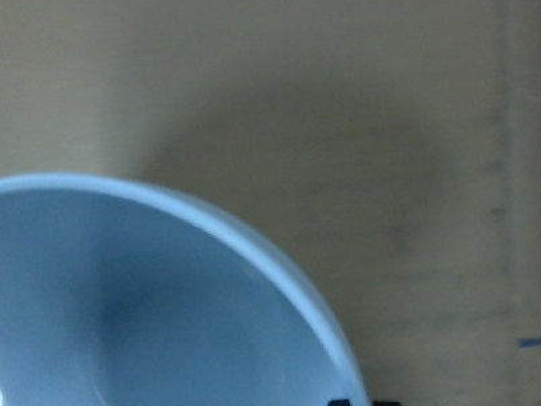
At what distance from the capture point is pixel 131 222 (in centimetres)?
18.2

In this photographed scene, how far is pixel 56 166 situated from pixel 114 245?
8.3cm

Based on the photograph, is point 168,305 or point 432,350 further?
point 432,350

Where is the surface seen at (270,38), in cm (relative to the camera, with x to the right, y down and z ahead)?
(0.0, -6.3, 23.8)

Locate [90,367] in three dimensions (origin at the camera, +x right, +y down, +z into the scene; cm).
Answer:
(-5.6, 5.2, 20.0)

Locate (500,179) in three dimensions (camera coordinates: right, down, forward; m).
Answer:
(0.090, -0.009, 0.236)

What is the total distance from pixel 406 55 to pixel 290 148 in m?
0.057

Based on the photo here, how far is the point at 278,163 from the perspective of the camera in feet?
0.804

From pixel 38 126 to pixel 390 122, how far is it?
139 millimetres

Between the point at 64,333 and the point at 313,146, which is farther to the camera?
the point at 313,146

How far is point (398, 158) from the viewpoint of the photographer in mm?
239

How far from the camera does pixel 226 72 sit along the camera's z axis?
242 mm

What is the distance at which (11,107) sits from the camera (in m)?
0.253

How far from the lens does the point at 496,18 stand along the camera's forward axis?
22.8cm

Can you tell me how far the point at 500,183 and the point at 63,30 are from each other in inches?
7.08

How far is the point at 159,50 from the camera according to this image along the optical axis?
0.244 meters

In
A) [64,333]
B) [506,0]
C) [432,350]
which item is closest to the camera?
[64,333]

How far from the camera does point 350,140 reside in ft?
0.789

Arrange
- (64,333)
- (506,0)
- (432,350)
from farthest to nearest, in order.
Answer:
(432,350)
(506,0)
(64,333)

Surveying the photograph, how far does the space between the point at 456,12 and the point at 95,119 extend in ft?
0.478

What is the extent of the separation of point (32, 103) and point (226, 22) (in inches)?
3.26

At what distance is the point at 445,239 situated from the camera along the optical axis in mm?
242

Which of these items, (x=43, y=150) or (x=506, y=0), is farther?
(x=43, y=150)
